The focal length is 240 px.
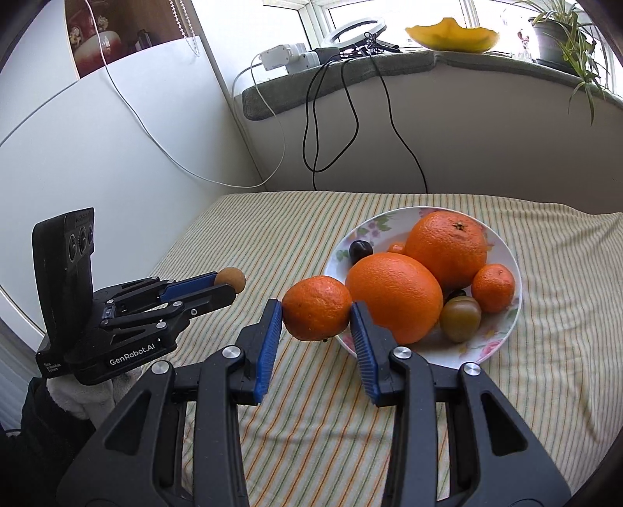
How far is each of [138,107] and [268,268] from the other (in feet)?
1.279

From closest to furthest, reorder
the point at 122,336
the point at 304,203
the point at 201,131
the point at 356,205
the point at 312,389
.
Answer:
the point at 122,336 → the point at 312,389 → the point at 356,205 → the point at 304,203 → the point at 201,131

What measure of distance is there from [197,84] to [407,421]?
60.2cm

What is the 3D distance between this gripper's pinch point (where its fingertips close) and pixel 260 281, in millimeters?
168

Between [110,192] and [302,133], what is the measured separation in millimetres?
393

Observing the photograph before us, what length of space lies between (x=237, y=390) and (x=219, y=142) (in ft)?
1.790

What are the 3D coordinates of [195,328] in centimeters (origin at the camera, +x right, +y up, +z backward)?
(-14.4, -9.9, -25.6)

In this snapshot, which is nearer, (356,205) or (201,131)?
(356,205)

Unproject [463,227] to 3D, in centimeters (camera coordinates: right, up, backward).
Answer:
(12.6, 1.6, -17.1)

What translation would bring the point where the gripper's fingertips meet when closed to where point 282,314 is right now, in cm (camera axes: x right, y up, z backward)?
(-1.7, 0.2, 1.0)

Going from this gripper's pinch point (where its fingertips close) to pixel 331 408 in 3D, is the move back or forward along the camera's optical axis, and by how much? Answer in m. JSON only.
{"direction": "forward", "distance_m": 0.028}

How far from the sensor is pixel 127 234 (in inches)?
12.94

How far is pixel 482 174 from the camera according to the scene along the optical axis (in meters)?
0.365

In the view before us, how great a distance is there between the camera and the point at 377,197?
13.14 inches

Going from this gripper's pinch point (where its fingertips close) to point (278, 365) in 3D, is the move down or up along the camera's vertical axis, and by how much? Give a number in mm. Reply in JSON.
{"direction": "down", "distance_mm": 71}

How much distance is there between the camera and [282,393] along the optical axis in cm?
17.7

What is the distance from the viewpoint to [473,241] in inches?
6.51

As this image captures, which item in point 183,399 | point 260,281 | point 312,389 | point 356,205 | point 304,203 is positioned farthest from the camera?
point 304,203

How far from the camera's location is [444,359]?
136 mm

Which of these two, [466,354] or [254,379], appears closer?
[254,379]

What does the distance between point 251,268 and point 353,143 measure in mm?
311

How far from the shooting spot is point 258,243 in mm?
338

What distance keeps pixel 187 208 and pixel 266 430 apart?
43.1 cm

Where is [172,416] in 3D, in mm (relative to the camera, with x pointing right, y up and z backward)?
(-45, -53, -52)

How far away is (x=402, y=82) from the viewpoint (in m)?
0.314

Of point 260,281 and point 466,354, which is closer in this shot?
point 466,354

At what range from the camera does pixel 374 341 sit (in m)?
0.084
